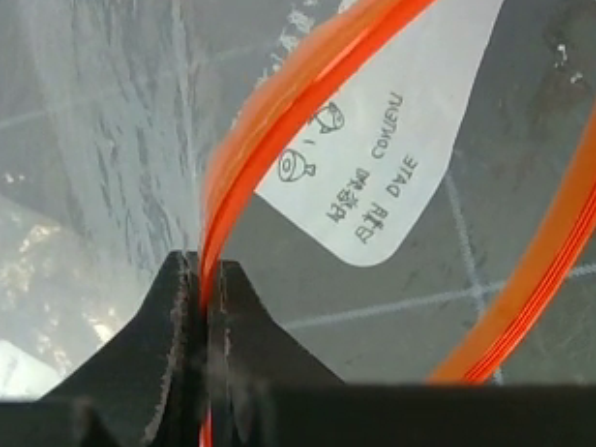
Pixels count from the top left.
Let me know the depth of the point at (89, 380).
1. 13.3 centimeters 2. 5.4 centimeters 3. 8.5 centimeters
3
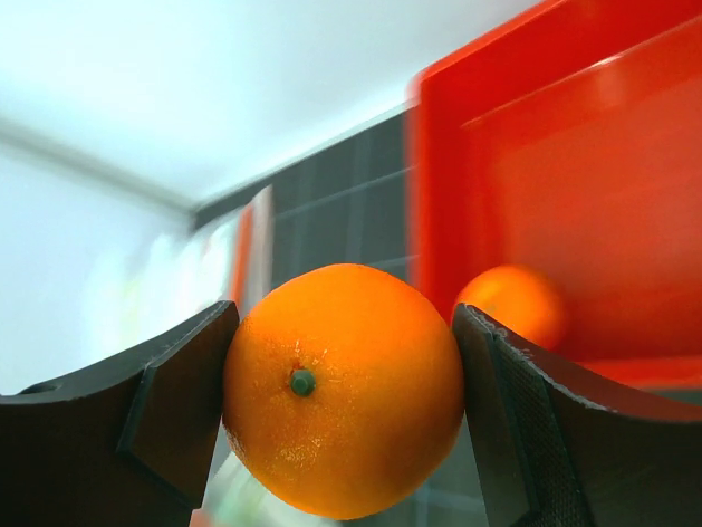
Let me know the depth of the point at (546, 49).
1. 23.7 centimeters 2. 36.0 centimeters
2
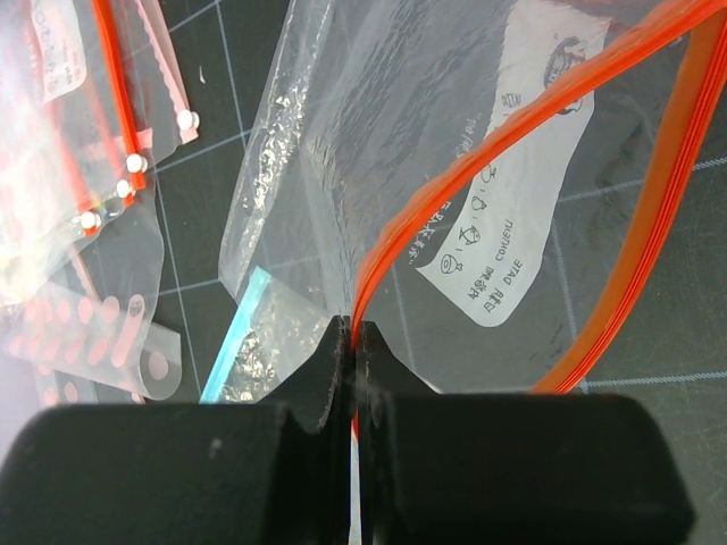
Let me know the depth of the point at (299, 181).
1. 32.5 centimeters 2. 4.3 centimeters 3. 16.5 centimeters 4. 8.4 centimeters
1
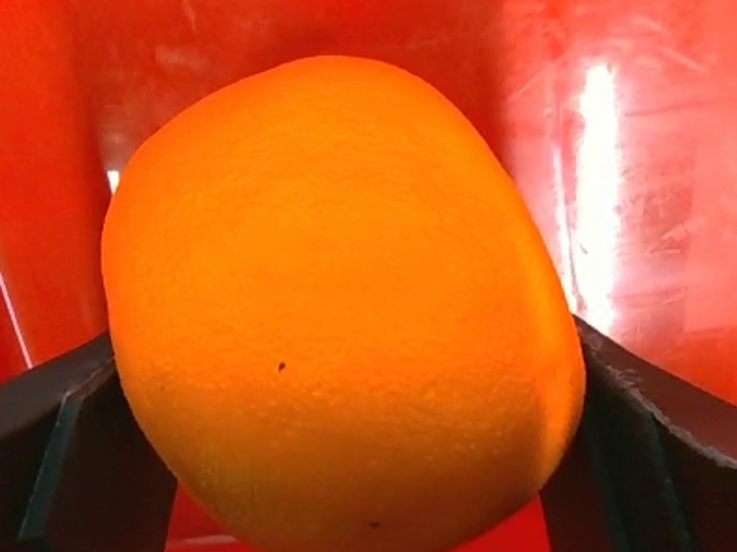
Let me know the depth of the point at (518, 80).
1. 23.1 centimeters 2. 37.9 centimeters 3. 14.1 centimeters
3
